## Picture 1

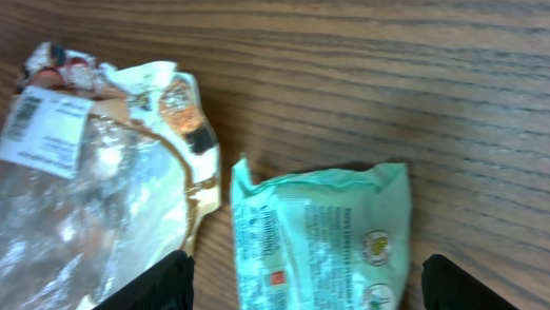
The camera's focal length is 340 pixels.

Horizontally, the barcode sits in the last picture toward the left.
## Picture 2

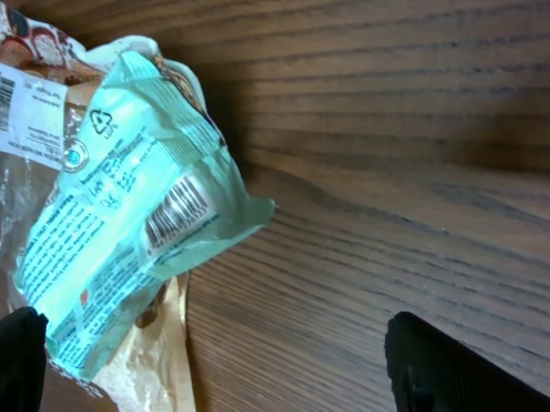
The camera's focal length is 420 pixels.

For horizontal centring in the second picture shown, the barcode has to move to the right.
